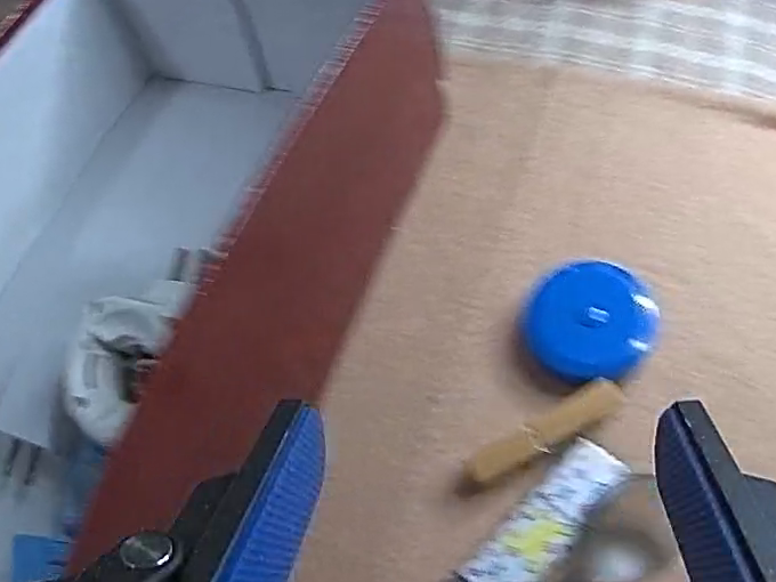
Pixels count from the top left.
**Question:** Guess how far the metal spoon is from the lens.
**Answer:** 223 mm

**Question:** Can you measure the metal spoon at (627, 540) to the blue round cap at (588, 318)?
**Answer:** 84 mm

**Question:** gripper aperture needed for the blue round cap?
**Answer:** 51 mm

